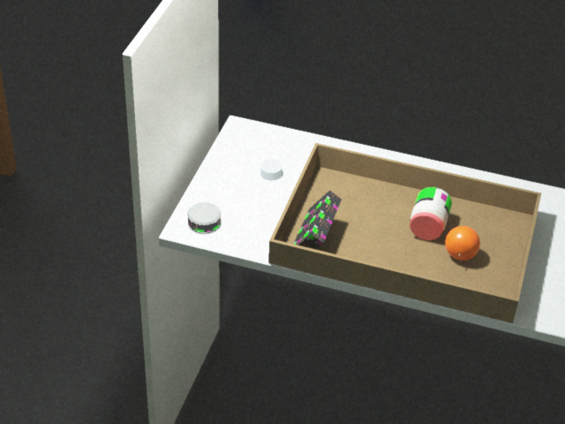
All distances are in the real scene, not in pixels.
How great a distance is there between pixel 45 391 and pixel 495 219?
158.0cm

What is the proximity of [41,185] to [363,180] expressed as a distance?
1.766 metres

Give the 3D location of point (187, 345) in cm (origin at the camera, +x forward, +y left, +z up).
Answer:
(344.0, 29.2, -41.2)

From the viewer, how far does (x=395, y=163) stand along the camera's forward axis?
9.562ft

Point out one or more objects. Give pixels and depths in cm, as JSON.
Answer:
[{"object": "jar", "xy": [430, 213], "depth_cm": 274.9}, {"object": "can", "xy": [204, 217], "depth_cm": 278.7}]

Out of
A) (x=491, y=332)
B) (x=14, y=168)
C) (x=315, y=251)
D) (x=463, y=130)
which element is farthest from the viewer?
(x=463, y=130)

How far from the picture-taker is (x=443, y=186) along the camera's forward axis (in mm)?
2915

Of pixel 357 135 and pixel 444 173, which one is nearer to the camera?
pixel 444 173

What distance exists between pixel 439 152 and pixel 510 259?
182.1 cm

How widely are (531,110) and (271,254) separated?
240.3 cm

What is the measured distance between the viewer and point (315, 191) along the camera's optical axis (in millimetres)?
2926

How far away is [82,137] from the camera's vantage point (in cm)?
453.5

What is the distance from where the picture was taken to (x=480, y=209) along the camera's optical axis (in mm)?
2895

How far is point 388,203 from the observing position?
9.514ft

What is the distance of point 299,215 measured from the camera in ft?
9.358

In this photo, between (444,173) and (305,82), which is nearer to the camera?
(444,173)

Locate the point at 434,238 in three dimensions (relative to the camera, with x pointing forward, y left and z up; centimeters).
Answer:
(278.2, -37.9, -6.5)

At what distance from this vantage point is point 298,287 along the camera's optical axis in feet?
12.962
